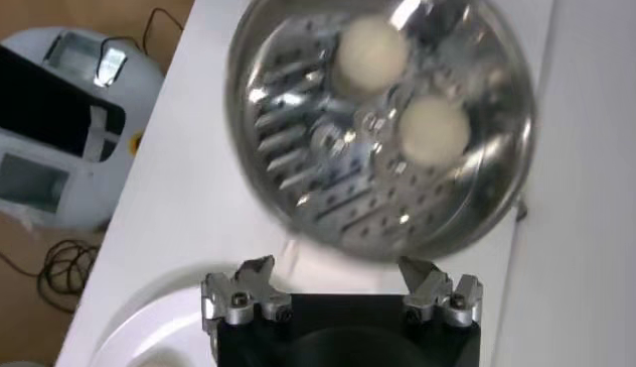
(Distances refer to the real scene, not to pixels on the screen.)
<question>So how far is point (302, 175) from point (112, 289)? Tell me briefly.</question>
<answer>31.0 cm or so.</answer>
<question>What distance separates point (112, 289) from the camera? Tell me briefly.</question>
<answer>About 43.7 cm.</answer>
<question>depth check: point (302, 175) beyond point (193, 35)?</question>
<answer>no</answer>
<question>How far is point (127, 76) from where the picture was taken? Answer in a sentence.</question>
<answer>It's about 97.3 cm away.</answer>
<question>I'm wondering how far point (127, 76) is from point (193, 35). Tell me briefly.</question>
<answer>61.1 cm</answer>
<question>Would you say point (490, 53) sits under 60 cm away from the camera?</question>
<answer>yes</answer>
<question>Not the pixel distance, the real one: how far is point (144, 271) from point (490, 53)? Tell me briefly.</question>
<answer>Roughly 49.9 cm in a straight line.</answer>
